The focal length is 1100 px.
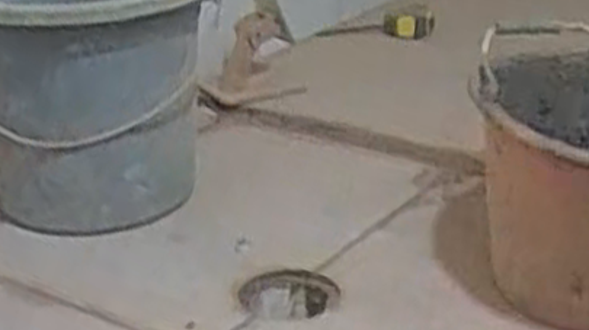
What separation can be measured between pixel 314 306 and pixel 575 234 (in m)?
0.315

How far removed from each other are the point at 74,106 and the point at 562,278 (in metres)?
0.577

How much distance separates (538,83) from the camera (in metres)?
1.258

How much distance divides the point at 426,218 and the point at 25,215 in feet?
1.592

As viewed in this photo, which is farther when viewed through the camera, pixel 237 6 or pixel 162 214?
pixel 237 6

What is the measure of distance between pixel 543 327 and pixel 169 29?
55.8cm

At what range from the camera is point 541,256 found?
107.7 cm

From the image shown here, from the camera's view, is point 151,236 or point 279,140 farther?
point 279,140

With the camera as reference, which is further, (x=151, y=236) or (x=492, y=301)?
(x=151, y=236)

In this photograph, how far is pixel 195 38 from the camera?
1.360m

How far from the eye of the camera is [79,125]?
49.93 inches

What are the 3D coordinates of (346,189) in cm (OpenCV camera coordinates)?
(7.0, 3.3, 146.4)

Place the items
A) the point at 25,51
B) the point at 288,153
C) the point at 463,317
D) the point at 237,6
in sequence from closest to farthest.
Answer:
the point at 463,317
the point at 25,51
the point at 288,153
the point at 237,6

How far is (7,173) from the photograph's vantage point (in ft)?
4.401

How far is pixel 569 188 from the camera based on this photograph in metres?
0.994

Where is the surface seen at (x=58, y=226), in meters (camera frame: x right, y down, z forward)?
(-0.284, 0.073, 1.349)

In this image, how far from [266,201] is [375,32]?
71.0cm

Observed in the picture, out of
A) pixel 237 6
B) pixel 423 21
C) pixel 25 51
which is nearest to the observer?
pixel 25 51

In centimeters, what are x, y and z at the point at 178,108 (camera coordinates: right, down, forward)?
(-14.3, -7.0, 136.3)

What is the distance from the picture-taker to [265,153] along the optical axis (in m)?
1.621

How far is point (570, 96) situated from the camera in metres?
1.244

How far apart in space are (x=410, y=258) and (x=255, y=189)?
15.72 inches

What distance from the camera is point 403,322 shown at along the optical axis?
1.122 m
